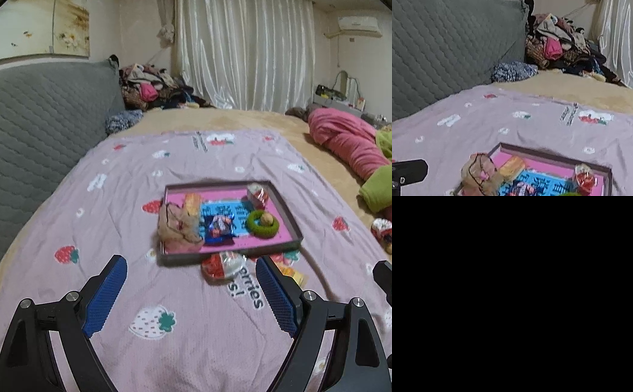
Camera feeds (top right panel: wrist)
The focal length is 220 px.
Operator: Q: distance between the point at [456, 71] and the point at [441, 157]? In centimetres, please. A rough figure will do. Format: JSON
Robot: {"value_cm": 68}
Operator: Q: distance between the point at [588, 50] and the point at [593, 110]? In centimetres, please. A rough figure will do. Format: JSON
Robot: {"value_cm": 142}
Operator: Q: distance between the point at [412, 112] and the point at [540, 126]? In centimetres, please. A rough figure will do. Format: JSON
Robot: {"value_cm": 56}
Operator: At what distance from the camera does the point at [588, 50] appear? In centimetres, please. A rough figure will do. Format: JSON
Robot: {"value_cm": 218}
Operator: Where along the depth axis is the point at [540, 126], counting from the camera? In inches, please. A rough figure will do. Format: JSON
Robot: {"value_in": 29}
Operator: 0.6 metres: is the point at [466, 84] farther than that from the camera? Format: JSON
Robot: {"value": true}
